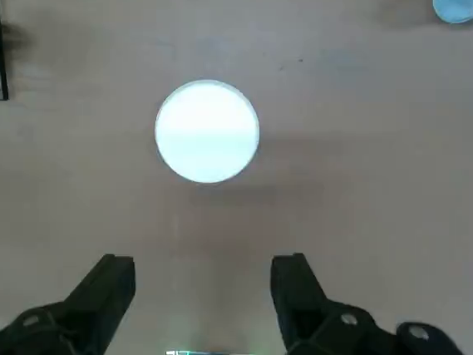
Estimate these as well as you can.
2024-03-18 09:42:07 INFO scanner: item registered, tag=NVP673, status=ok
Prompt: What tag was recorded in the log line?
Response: NVP673

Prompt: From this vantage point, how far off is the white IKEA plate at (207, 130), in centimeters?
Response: 54.1cm

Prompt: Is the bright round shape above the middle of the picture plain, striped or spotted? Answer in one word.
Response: Plain

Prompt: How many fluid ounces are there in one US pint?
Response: 16 fluid ounces

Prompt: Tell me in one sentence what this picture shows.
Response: A bright white disc lies on a dull greyish-brown surface, with two black gripper fingers reaching in from the bottom and part of a pale blue round object in the top right corner.

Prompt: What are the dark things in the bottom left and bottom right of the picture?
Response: They are the black fingers of a gripper.

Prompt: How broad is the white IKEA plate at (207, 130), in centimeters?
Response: 17.6cm

